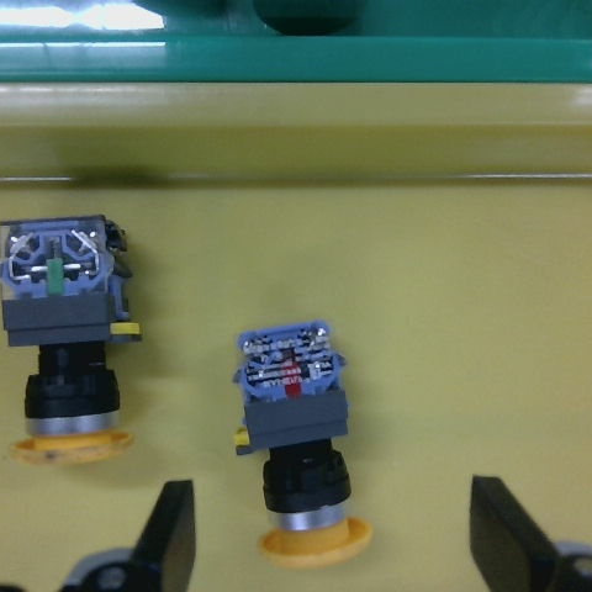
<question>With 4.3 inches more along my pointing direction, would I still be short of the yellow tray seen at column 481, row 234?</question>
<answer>Nope.</answer>
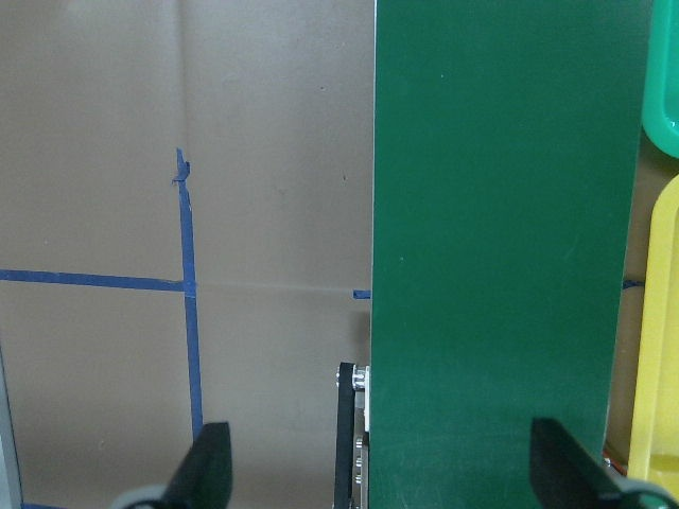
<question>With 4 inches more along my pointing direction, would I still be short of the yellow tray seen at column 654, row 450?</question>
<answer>Yep.</answer>
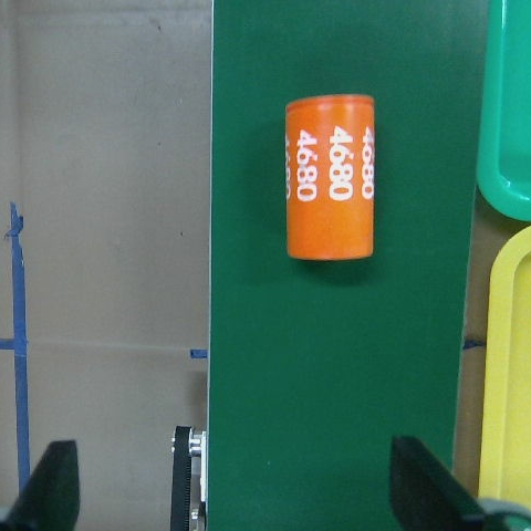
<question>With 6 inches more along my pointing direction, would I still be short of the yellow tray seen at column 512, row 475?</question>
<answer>Yep.</answer>
